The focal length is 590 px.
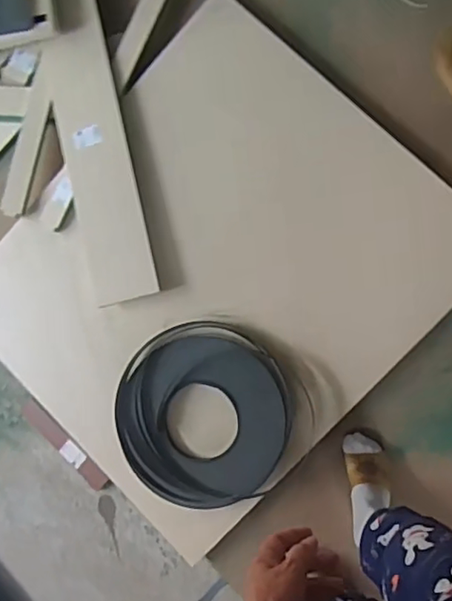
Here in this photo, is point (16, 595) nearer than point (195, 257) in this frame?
No

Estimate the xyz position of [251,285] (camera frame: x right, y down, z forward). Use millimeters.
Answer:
(50, -29, 1160)

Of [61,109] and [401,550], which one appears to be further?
[61,109]

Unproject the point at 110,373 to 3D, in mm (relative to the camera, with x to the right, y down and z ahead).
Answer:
(-236, 150, 1207)

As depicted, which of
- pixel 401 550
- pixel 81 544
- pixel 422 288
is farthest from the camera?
pixel 81 544

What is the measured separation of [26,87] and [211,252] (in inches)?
20.07

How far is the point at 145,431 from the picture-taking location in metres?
1.20

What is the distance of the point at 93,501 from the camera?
128.0 centimetres

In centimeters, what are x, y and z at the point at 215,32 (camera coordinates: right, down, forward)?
(-1.8, -50.8, 114.8)

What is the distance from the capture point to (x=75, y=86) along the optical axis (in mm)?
1198

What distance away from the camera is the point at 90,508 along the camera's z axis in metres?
1.29

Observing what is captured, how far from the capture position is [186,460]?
3.888ft

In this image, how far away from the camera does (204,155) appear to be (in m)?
1.16

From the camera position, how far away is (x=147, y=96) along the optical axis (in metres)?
1.19

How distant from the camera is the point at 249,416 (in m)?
1.16

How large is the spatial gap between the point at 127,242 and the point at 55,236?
0.519 feet

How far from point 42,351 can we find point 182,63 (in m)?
0.65

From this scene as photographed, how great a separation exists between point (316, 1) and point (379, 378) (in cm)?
75.7

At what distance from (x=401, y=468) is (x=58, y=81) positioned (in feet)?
3.41

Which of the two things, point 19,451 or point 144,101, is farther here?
point 19,451

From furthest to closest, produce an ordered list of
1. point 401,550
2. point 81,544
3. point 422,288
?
1. point 81,544
2. point 422,288
3. point 401,550

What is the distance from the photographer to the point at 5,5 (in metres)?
1.18

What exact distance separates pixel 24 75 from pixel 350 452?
1.00 m
